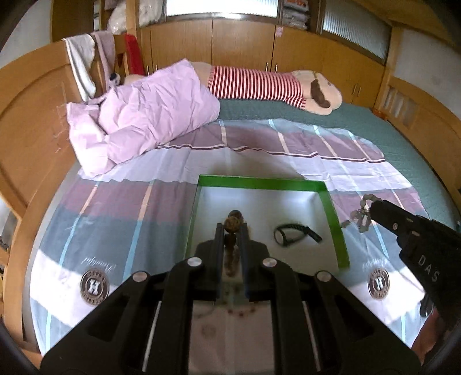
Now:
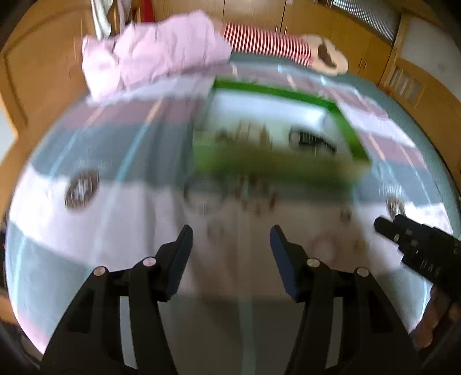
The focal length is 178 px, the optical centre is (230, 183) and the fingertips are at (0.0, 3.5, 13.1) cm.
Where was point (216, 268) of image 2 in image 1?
[209, 355]
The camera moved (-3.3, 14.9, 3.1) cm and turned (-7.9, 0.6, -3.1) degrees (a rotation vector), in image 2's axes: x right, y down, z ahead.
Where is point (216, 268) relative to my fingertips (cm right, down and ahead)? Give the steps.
Match in image 1: (209, 355)
Lens distortion: too large to triangulate
Depth by eye ~ 18.9 cm
Right of the camera ~ -1.7 cm
Down from the camera ~ 9.8 cm
Offset = (right, down, depth) - fingertips = (-1.7, 9.8, 18.9) - (0.0, 3.5, 13.1) = (-1.7, 6.3, 5.8) cm
Between the fingers? no
